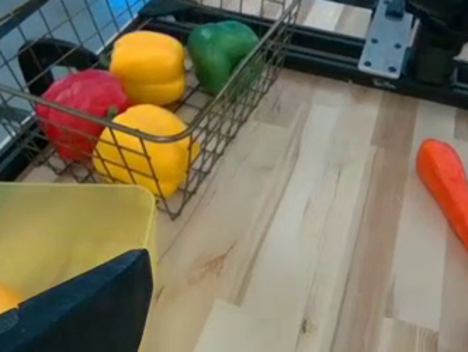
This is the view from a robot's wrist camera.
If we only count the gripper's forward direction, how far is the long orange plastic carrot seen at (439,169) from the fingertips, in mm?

approximately 318 mm

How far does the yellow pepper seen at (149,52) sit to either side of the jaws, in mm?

left by 141 mm

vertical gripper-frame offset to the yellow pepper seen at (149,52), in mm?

up by 32 mm

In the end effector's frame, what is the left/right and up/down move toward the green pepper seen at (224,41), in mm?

left by 68 mm / up by 42 mm

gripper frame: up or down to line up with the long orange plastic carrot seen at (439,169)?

down

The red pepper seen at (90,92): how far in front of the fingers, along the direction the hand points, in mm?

approximately 323 mm

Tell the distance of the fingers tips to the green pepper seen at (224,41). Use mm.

approximately 419 mm

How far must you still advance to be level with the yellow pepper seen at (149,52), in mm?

approximately 386 mm

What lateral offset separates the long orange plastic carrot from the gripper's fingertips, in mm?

right by 143 mm

